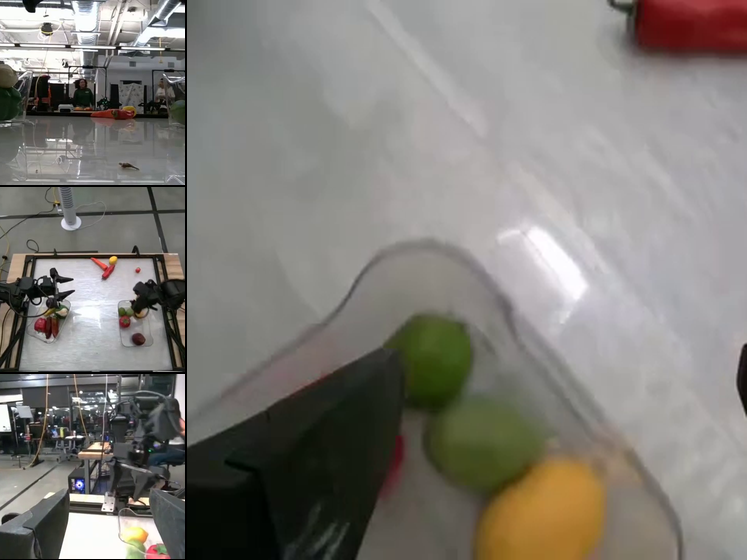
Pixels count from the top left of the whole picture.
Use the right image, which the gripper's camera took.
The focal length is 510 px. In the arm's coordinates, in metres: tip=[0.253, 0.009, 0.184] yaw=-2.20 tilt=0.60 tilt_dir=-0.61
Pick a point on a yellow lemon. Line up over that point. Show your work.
Yellow lemon: at (544, 511)
Spot straight below the gripper: (549, 396)
Error right in the picture ≈ -0.005 m
Error up in the picture ≈ -0.053 m
Picture right, in the arm's axes = (cos(yaw), sin(yaw)) = (cos(-2.20), sin(-2.20)) = (-0.589, -0.808)
Picture up, in the arm's axes = (-sin(yaw), cos(yaw)) = (0.808, -0.589)
Move = error right * picture right + error up * picture up = -0.005 * (-0.589, -0.808) + (-0.053) * (0.808, -0.589) = (-0.040, 0.035) m
Target = tip + move = (0.253, 0.009) + (-0.040, 0.035) = (0.213, 0.044) m
Length of the move = sqrt((-0.040)^2 + 0.035^2) = 0.053 m
Already lined up (within 0.02 m)? 0.053 >= 0.02, so no
